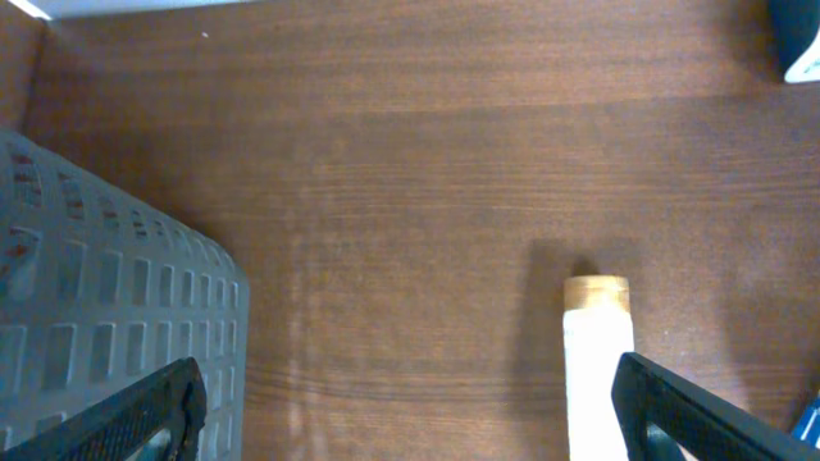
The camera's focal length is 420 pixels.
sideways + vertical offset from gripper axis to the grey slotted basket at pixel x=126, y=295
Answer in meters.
Go 0.152 m to the left and 0.055 m down.
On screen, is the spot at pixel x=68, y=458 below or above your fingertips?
In the picture, the spot at pixel x=68, y=458 is below the fingertips.
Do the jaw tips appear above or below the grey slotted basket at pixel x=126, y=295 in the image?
In the image, the jaw tips are below the grey slotted basket at pixel x=126, y=295.
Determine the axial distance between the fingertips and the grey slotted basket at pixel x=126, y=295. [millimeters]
111 mm or so.
